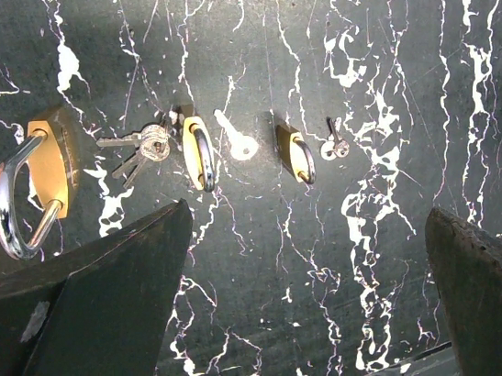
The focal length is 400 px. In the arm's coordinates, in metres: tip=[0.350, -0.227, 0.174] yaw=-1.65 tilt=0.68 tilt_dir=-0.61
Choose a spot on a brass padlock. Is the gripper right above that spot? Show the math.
Brass padlock: at (47, 150)
Where the gripper would land: (226, 123)
Offset right in the picture ≈ -0.104 m
Offset up in the picture ≈ 0.003 m
Picture right, in the arm's axes = (cos(yaw), sin(yaw)) = (cos(-1.65), sin(-1.65)) = (-0.079, -0.997)
Picture up, in the arm's axes = (-sin(yaw), cos(yaw)) = (0.997, -0.079)
Move = offset right × picture right + offset up × picture up = -0.104 × (-0.079, -0.997) + 0.003 × (0.997, -0.079) = (0.011, 0.103) m
Goal = tip + move = (0.350, -0.227) + (0.011, 0.103) = (0.361, -0.124) m
Distance to move = √(0.011² + 0.103²) = 0.104 m
Lined up (within 0.02 m)? 0.104 ≥ 0.02, so no
